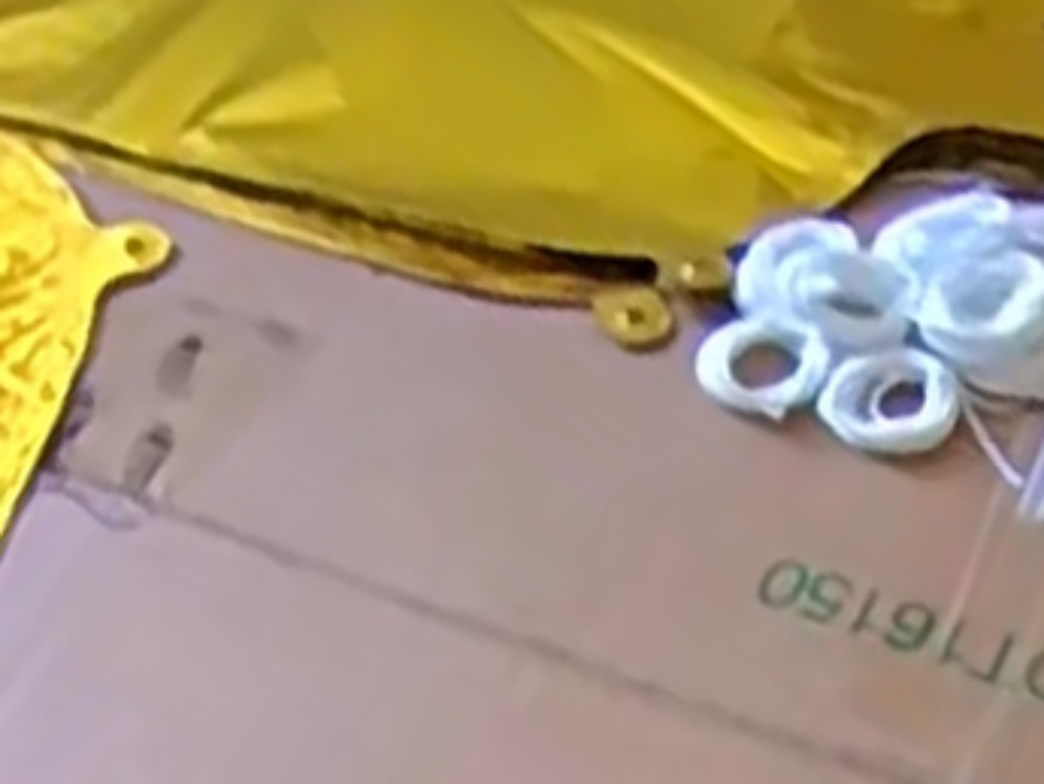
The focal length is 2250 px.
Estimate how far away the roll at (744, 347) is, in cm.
46.9
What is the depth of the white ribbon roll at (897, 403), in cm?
45.7
